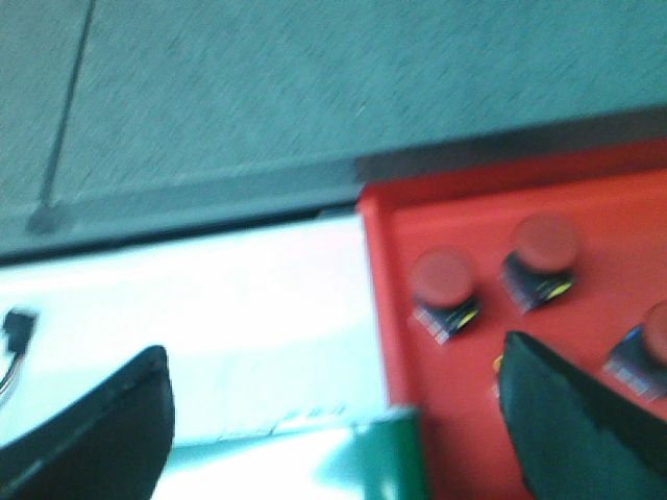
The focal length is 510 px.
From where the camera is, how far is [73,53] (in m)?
0.435

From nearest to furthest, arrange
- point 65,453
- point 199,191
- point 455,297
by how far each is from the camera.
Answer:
point 65,453 < point 455,297 < point 199,191

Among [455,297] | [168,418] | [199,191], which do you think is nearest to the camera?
[168,418]

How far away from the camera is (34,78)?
1.403ft

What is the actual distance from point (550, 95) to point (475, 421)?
213mm

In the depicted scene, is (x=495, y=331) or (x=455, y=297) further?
(x=495, y=331)

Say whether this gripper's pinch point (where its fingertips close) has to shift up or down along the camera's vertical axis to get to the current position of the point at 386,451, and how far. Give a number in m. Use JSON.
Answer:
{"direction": "down", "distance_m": 0.080}

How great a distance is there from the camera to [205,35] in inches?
16.37

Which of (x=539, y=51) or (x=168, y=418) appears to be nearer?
(x=168, y=418)

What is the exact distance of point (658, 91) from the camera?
0.317 m

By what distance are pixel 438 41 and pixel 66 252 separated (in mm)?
358

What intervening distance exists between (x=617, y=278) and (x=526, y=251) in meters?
0.102

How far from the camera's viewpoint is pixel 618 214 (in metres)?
0.379

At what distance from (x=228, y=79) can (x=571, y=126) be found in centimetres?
24.1

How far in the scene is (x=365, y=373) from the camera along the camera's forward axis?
36.1 cm

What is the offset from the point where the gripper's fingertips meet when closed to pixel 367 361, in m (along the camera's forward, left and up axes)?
(0.248, -0.023, -0.056)

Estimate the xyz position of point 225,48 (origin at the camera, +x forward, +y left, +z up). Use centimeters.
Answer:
(40.5, 8.2, 14.9)

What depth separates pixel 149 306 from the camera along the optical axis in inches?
16.45

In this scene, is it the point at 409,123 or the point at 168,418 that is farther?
the point at 409,123

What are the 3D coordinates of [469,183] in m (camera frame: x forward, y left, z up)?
(0.385, -0.104, 0.041)

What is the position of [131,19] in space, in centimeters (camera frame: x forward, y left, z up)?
(44.4, 17.0, 18.8)

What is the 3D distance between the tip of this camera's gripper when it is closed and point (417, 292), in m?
0.192

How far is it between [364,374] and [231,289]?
0.127 m

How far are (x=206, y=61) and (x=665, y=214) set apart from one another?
35.9 centimetres

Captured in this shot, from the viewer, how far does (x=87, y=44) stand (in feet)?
1.441

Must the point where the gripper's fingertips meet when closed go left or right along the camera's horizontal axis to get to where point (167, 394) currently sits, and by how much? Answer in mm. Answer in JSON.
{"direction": "left", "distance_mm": 38}

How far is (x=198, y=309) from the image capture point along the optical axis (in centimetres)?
40.8
